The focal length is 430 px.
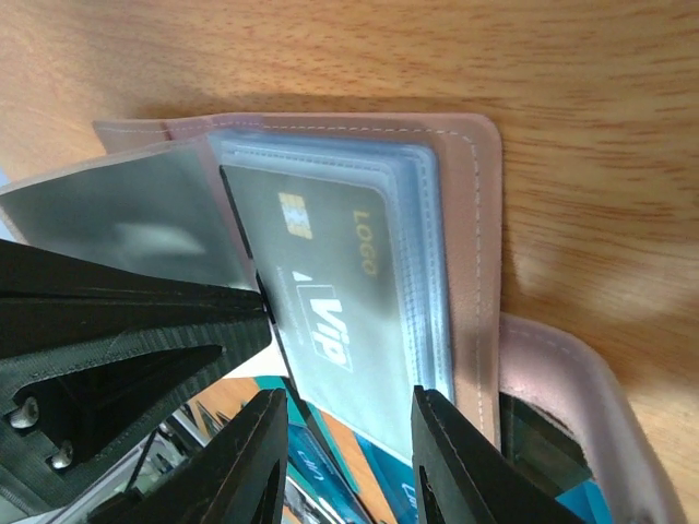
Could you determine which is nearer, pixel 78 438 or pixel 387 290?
pixel 387 290

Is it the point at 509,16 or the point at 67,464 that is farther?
the point at 67,464

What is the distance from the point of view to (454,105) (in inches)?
2.82

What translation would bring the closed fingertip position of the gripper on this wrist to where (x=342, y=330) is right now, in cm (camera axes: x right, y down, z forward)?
(-0.2, -1.5, 1.6)

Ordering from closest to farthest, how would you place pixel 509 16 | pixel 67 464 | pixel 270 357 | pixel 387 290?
pixel 509 16 < pixel 387 290 < pixel 67 464 < pixel 270 357

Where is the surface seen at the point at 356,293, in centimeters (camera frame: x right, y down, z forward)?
(0.2, 0.8, 9.9)

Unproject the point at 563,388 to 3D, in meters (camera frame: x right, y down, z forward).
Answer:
(0.041, 0.025, 0.081)

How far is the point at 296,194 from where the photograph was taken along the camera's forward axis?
95mm

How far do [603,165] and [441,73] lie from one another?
0.03 metres

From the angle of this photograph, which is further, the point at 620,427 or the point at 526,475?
the point at 526,475

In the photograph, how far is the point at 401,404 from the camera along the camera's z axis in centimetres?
11.2

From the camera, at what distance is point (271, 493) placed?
0.09 m

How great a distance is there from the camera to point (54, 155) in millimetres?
271

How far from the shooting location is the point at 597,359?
0.08m

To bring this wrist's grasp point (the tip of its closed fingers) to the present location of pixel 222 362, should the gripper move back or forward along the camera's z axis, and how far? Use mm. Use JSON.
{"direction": "forward", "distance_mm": 32}

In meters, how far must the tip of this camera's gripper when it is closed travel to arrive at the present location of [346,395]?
0.04

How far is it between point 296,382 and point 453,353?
0.07m

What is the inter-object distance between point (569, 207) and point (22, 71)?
0.27 m

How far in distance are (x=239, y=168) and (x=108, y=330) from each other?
5.0cm

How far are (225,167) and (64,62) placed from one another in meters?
0.12

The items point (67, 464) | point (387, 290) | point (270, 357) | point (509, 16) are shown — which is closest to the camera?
point (509, 16)

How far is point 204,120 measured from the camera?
12.0 cm

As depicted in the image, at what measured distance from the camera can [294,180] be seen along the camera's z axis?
0.307 feet

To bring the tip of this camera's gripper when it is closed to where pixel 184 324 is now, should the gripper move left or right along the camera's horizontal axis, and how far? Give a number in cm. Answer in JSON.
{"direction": "left", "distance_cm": 4.3}

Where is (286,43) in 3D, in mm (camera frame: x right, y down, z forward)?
(-12, -45, 89)

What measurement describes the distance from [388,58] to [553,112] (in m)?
0.03

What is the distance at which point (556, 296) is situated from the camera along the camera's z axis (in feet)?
0.25
